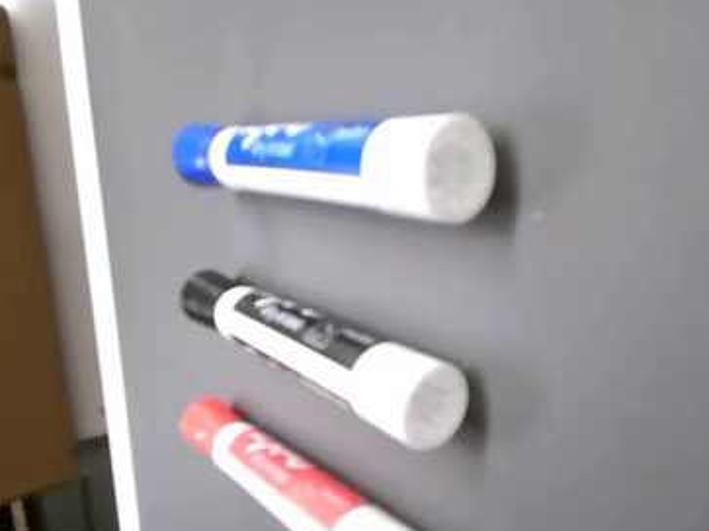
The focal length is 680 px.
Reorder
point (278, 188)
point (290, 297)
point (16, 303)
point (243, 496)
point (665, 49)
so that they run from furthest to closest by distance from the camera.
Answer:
point (16, 303) > point (243, 496) > point (290, 297) > point (278, 188) > point (665, 49)

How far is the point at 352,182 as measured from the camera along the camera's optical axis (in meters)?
0.120

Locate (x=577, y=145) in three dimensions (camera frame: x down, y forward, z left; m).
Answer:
(-0.018, 0.101, -0.033)

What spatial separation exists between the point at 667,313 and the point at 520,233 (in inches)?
1.15

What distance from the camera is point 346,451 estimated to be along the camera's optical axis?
0.174 metres

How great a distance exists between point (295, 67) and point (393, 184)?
0.226 feet

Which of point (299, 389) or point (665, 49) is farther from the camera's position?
point (299, 389)

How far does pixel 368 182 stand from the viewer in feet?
0.382

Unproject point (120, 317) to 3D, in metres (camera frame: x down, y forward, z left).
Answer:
(0.026, 0.349, 0.116)

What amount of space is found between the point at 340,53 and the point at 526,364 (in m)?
0.078

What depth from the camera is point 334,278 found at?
0.545 feet

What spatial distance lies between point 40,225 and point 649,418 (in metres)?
0.517

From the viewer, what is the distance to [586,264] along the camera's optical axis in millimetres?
102

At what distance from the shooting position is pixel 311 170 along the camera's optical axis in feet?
0.434

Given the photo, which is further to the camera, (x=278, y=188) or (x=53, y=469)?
(x=53, y=469)

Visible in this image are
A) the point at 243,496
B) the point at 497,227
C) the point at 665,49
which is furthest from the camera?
the point at 243,496

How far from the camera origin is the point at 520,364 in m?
0.116

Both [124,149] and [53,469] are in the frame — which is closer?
[124,149]

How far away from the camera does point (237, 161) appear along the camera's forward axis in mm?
163

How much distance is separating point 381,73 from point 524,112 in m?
0.039

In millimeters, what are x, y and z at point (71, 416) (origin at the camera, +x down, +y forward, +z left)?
(121, 553, 224)

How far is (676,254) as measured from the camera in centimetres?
8.9

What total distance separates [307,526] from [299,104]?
0.100 meters
